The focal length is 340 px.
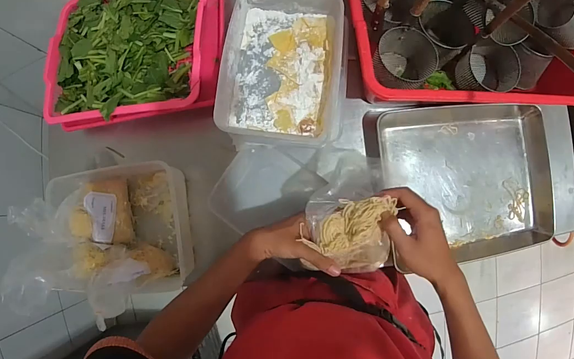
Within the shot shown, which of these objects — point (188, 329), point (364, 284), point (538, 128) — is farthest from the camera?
point (538, 128)

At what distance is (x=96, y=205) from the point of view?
1.751ft

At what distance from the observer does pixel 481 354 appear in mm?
344

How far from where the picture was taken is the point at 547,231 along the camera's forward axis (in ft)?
1.701

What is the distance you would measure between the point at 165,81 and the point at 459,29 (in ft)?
1.741

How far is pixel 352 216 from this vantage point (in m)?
0.453

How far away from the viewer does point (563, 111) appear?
56.6cm

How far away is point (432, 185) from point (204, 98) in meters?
0.445

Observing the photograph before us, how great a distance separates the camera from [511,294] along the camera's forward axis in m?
1.344

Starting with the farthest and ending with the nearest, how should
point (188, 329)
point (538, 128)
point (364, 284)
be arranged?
point (538, 128)
point (364, 284)
point (188, 329)

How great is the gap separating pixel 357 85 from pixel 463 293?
0.373m

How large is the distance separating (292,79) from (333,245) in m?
0.262

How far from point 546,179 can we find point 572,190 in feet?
0.467

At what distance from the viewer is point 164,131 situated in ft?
2.105

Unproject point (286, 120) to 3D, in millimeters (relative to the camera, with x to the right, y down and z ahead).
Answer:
(-1, -91, 519)

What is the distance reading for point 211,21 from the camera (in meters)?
0.604

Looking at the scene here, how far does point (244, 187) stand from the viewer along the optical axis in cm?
60.5

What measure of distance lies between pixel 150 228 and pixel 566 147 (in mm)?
902

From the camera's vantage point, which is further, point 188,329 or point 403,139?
point 403,139

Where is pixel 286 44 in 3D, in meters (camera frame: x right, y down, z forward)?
(-0.004, -0.218, 0.519)

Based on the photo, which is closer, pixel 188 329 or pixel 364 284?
pixel 188 329

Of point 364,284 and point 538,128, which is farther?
point 538,128

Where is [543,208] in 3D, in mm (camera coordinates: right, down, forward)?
(501, 50, 526)
